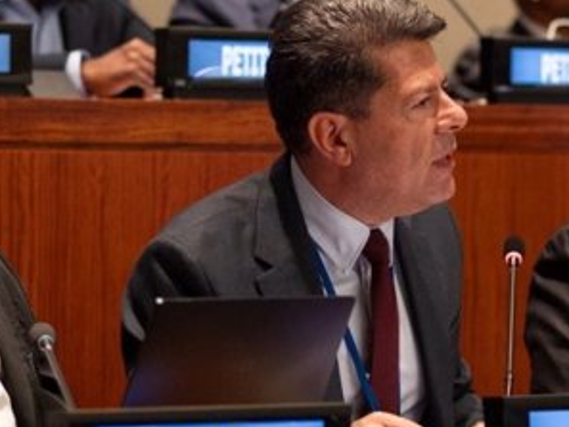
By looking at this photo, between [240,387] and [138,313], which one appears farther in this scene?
[138,313]

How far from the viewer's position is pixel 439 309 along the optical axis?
194 inches

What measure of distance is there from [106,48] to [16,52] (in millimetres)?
1765

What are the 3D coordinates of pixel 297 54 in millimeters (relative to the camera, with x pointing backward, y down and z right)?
(-4933, -225, 19)

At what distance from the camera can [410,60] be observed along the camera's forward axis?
489 cm

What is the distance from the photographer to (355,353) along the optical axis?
15.3 feet

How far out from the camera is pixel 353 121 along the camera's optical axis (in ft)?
15.9

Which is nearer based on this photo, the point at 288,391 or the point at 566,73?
the point at 288,391

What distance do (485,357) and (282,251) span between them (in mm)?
1514

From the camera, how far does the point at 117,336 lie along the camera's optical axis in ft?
19.1

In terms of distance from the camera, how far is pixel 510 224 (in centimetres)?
623

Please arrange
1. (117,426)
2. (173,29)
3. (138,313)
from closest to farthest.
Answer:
(117,426)
(138,313)
(173,29)

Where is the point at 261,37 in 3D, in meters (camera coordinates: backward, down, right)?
(-6.11, -0.31, -0.04)

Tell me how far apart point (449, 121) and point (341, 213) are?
213 mm

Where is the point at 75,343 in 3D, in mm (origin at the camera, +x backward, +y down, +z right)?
(-5759, 215, -345)

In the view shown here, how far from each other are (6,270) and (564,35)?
427cm

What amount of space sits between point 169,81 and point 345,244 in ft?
4.22

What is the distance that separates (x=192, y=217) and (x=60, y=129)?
3.51 ft

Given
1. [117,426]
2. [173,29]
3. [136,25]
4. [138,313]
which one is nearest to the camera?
[117,426]

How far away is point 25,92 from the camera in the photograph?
19.3 ft

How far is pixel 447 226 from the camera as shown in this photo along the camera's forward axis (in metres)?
5.16

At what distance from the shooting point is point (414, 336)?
4.87 meters

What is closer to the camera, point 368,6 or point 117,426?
point 117,426
